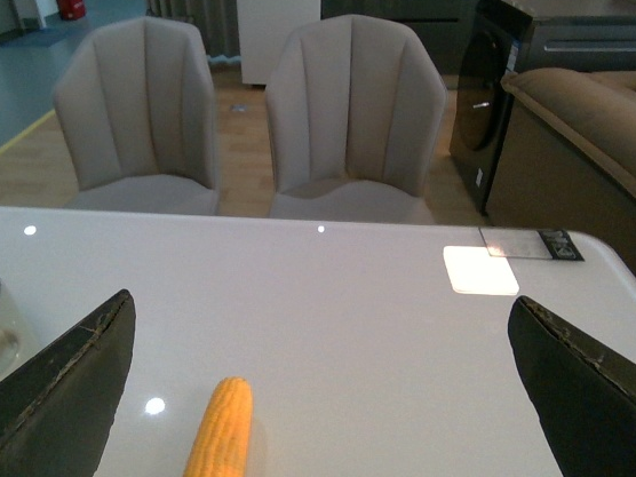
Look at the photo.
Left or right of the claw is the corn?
Left.
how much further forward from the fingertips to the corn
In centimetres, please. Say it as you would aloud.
Fourteen centimetres.
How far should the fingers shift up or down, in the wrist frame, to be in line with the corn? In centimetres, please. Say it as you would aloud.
Twenty-nine centimetres down.
